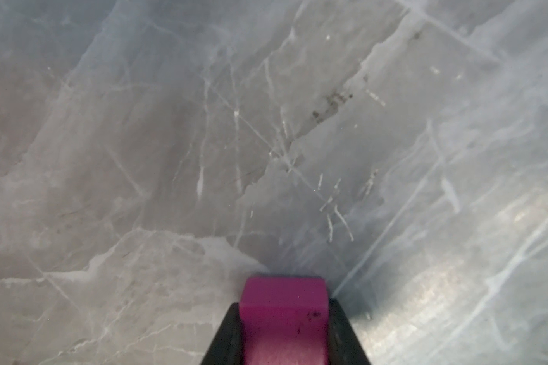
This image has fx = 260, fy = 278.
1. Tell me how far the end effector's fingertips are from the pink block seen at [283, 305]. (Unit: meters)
0.016 meters
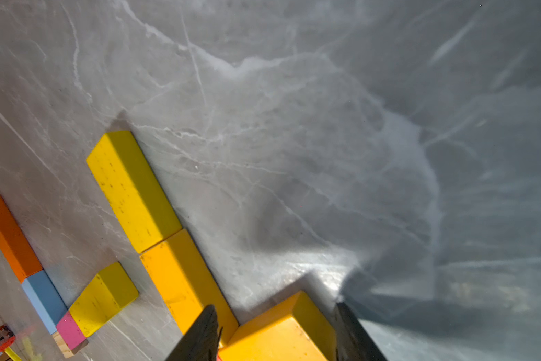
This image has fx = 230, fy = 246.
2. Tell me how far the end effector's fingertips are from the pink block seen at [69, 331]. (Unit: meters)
0.249 meters
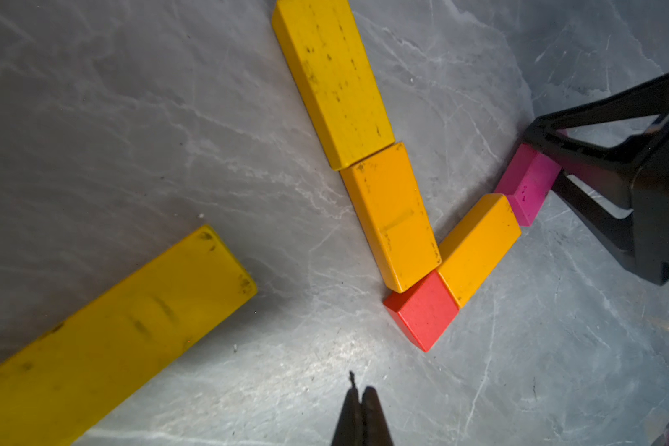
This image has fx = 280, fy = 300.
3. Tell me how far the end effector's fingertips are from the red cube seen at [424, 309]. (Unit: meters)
0.061 meters
